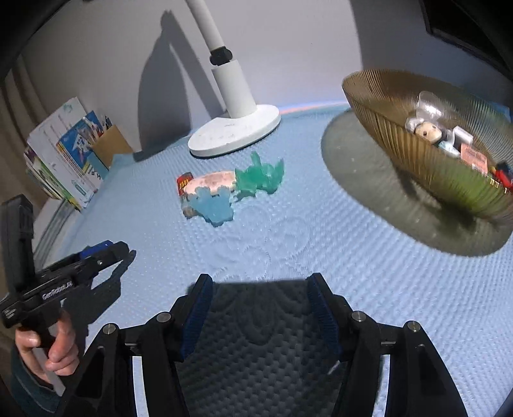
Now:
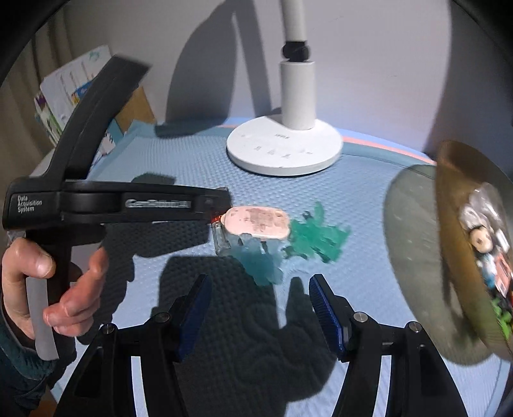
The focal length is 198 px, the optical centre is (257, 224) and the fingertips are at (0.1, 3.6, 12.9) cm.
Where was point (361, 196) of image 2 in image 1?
[300, 142]
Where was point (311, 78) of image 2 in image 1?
[239, 72]
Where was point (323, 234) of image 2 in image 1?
[261, 171]
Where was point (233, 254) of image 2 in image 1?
[192, 206]
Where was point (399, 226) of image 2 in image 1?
[339, 153]
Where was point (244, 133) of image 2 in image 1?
[201, 133]
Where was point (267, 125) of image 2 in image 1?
[218, 122]
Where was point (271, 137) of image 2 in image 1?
[221, 128]
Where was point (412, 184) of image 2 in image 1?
[349, 121]
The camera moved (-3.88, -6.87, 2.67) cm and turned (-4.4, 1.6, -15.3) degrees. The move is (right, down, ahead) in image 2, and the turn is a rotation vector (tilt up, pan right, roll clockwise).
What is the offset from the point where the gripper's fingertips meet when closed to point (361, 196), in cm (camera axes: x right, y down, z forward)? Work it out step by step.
In image 1: (300, 142)
Lens distortion: noticeable, but triangulation still works here
Without the rotation = (300, 142) rotated by (4.4, -1.6, 15.3) degrees = (318, 139)
Disparity in y = 139 - 196 = -57 px
Pixels from centre = 139 - 224 = -85 px
Depth = (focal length × move down - pixels from centre × move ahead) / disparity = (198 × (-6.87) - (-85) × 2.67) / (-57) = (-1360.26 - (-226.95)) / (-57) = -1133.31 / (-57) = 19.9 cm
Right of the camera ≈ 11.7 cm
Down from the camera ≈ -3.1 cm
From the fingertips = (right, down, depth) - fingertips = (11.7, -3.1, 19.9) - (0.1, 3.6, 12.9) = (11.6, -6.7, 7.0) cm
If I closed now, would that point be between the fingertips? no
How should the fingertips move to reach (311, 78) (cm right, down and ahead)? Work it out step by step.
In image 1: (239, 72)
Lens distortion: too large to triangulate
Estimated depth ≈ 19.6 cm
Right of the camera ≈ 6.9 cm
Down from the camera ≈ -18.7 cm
From the fingertips = (right, down, depth) - fingertips = (6.9, -18.7, 19.6) - (0.1, 3.6, 12.9) = (6.8, -22.3, 6.7) cm
If I closed now, would that point be between the fingertips? no
